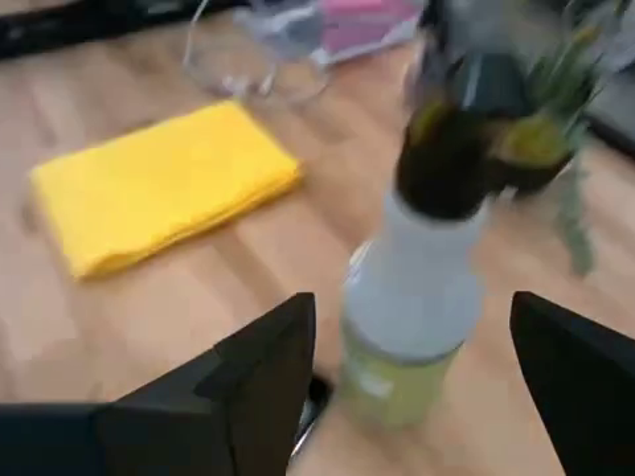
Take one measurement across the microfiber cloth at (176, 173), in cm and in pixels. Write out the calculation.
Actual span ≈ 20.2 cm
Edge pixels: (53, 229), (265, 133)
Span in pixels = √((265 - 53)² + (229 - 133)²) = 233 px
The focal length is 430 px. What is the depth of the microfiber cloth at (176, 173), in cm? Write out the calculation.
Depth = focal length × actual span / span in pixels = 430 × 20.2 / 233 = 37.3 cm
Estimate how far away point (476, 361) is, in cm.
32.2
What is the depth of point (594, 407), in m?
0.074
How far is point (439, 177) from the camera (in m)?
0.141
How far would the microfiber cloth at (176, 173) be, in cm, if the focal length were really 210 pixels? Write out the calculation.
Depth = focal length × actual span / span in pixels = 210 × 20.2 / 233 = 18.2 cm
